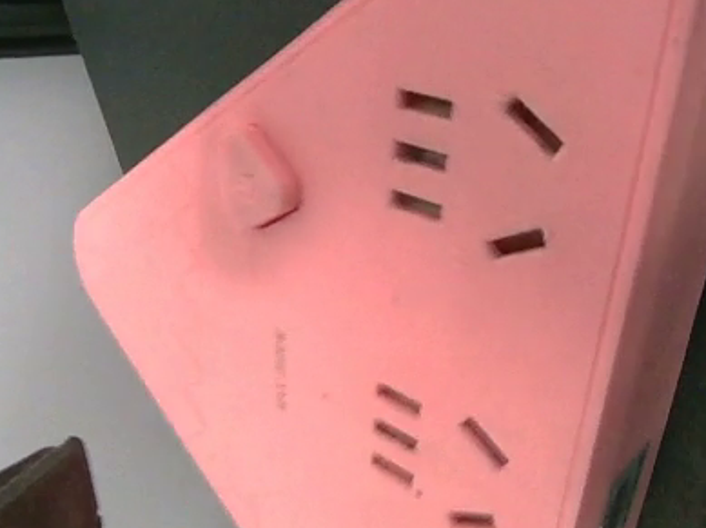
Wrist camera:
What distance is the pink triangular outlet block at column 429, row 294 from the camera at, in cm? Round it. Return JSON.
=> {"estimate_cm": 9}
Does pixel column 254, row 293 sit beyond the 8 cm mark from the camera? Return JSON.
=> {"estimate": true}
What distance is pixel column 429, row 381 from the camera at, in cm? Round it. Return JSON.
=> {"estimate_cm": 10}
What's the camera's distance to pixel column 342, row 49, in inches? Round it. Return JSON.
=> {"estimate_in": 3}
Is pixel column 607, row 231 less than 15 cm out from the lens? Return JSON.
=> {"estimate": true}
